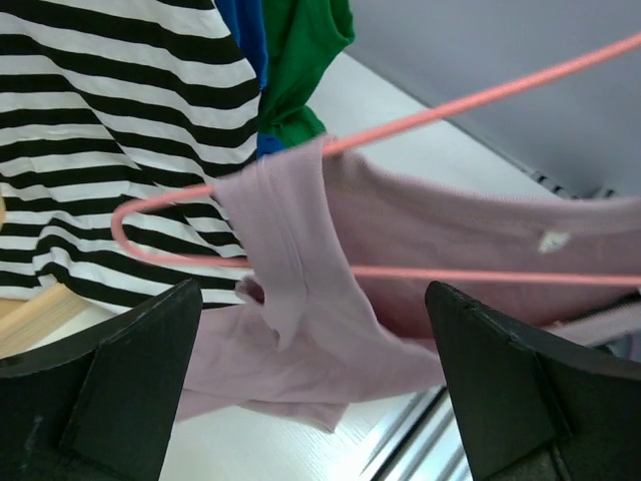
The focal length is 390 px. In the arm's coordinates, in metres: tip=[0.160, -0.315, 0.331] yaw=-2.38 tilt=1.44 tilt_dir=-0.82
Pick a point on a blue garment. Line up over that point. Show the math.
Blue garment: at (241, 15)
Where the gripper would land: (289, 422)
Error right in the image ≈ -0.066 m
Error up in the image ≈ 0.289 m
Image right, in the arm's axes = (cos(yaw), sin(yaw)) = (cos(-2.38), sin(-2.38)) = (-0.724, -0.690)
Image up, in the arm's axes = (-sin(yaw), cos(yaw)) = (0.690, -0.724)
Move = error right · image right + error up · image up = -0.066 · (-0.724, -0.690) + 0.289 · (0.690, -0.724) = (0.247, -0.164) m
New position = tip + move = (0.160, -0.315) + (0.247, -0.164) = (0.407, -0.479) m
Distance to move = √(0.247² + (-0.164)²) = 0.296 m
Already lined up (within 0.02 m)? 0.296 ≥ 0.02, so no
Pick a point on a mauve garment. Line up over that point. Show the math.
Mauve garment: at (252, 350)
Where the gripper would land: (289, 422)
Error right in the image ≈ -0.044 m
Error up in the image ≈ 0.070 m
Image right, in the arm's axes = (cos(yaw), sin(yaw)) = (cos(-2.38), sin(-2.38)) = (-0.724, -0.690)
Image up, in the arm's axes = (-sin(yaw), cos(yaw)) = (0.690, -0.724)
Move = error right · image right + error up · image up = -0.044 · (-0.724, -0.690) + 0.070 · (0.690, -0.724) = (0.080, -0.020) m
New position = tip + move = (0.160, -0.315) + (0.080, -0.020) = (0.240, -0.335) m
Distance to move = √(0.080² + (-0.020)²) = 0.082 m
Already lined up (within 0.02 m)? 0.082 ≥ 0.02, so no
